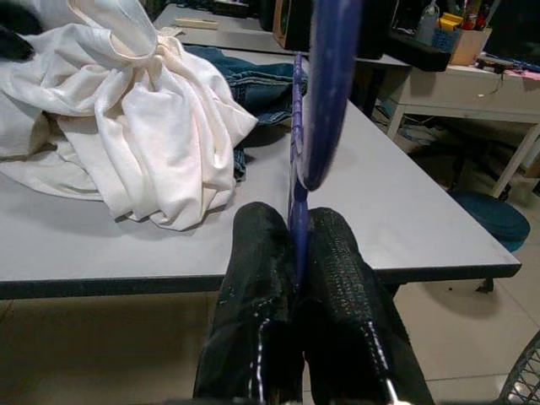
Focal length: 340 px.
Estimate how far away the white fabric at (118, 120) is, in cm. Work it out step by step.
Real size: about 14.9 cm
Endpoints: (93, 199), (150, 24)
Apparent size = sqrt((150 - 93)^2 + (199 - 24)^2) = 184 px
Depth = focal length * real size / apparent size = 340 * 14.9 / 184 = 27.5 cm
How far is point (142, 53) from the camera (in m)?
0.275
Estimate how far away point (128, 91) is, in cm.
26.5
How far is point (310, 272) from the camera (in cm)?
6.9
